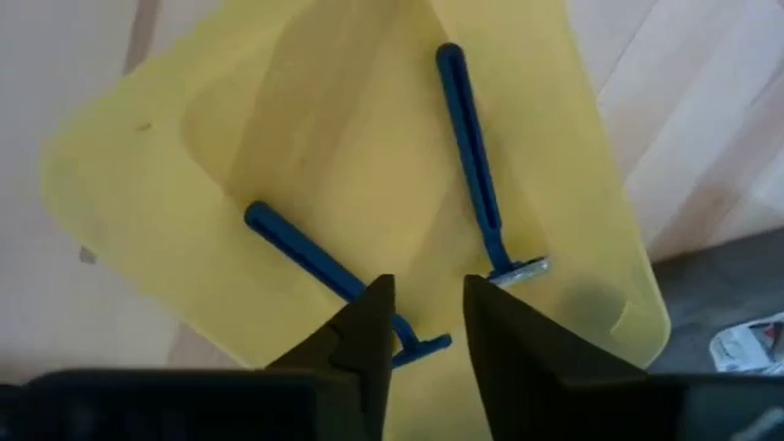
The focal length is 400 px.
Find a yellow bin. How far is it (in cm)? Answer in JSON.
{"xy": [284, 114], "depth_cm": 15.4}
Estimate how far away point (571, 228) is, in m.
0.208
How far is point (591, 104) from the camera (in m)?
0.180
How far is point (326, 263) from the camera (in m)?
0.181
